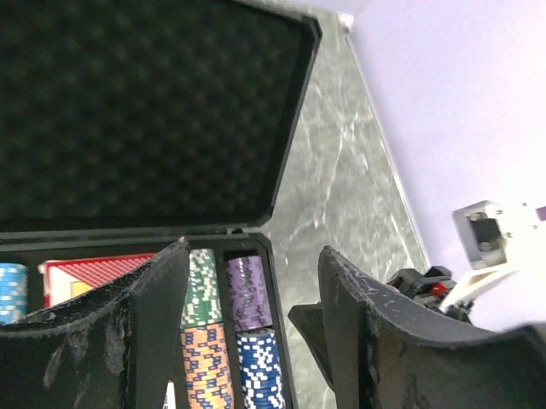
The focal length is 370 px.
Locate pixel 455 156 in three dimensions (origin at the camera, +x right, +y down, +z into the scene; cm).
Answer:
(29.3, -7.7, 59.4)

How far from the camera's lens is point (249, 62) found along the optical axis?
32.4 centimetres

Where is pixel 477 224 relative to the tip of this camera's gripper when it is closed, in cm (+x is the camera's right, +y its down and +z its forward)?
(13.3, -0.6, 7.6)

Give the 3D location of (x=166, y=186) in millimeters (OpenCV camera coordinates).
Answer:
(-99, -17, 342)

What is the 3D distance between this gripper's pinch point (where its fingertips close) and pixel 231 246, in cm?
23.0

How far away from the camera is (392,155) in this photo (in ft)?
2.28

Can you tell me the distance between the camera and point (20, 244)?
281 mm

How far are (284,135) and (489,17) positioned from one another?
396mm

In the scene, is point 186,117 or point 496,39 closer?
point 186,117

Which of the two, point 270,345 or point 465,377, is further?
point 270,345

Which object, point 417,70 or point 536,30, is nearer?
point 536,30

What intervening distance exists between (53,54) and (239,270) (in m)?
0.23

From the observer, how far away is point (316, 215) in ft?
1.69

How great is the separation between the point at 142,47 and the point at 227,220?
17.8 cm

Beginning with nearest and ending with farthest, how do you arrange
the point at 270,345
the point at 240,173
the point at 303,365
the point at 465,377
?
1. the point at 465,377
2. the point at 270,345
3. the point at 240,173
4. the point at 303,365

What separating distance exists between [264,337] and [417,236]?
1.268 ft

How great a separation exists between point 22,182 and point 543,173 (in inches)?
23.60

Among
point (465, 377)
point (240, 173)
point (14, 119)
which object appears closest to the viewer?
point (465, 377)

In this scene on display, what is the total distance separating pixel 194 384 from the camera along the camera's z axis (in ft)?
1.00

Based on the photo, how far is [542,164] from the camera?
49.6 centimetres

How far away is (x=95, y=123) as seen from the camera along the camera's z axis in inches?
11.38

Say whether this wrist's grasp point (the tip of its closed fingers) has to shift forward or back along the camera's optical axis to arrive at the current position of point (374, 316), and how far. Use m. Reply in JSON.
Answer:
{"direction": "back", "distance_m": 0.072}

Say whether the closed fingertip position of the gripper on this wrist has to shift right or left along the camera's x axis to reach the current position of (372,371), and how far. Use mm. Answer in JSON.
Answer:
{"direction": "right", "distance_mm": 28}

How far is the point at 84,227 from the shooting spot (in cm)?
30.5

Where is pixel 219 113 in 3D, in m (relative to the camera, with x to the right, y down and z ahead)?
(-0.049, -0.083, 0.336)

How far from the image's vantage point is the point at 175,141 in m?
0.33

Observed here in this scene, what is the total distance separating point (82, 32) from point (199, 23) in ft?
0.28
